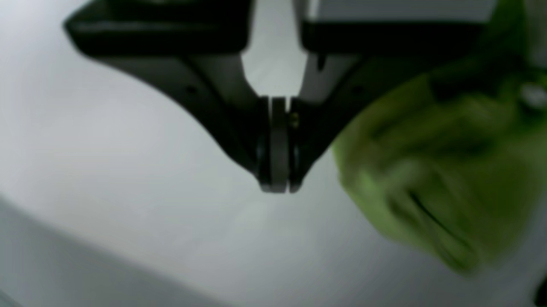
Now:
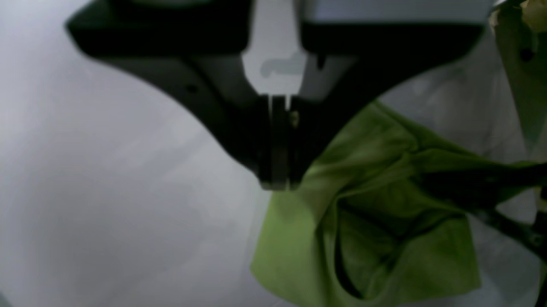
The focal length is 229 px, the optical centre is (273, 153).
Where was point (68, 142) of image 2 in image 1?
[221, 170]
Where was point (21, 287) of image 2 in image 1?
[209, 288]
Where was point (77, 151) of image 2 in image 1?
[230, 175]
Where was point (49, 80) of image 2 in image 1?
[190, 125]
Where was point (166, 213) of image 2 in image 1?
[307, 204]
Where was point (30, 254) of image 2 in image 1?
[212, 261]
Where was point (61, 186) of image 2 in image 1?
[225, 205]
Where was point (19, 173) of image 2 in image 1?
[189, 206]
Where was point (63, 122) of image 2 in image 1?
[213, 156]
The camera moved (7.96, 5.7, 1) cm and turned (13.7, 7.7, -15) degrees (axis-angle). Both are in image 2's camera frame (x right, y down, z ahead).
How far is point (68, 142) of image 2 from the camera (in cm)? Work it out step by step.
Match in image 1: (221, 170)
Lens distortion: small
With the camera's turn undone = (221, 170) rotated by (-13.7, -7.7, 15) degrees = (174, 209)
Parallax in x = 174 − 68 = 106 px
Pixels from centre = 174 − 273 = -99 px
Depth = (focal length × move right − pixels from centre × move ahead) / parallax = (229 × 7.96 − (-99) × 1) / 106 = (1822.84 − (-99)) / 106 = 1921.84 / 106 = 18.1 cm
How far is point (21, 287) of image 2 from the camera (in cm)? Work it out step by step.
Match in image 1: (209, 288)
Lens distortion: too large to triangulate
Depth by eye ≈ 19.3 cm
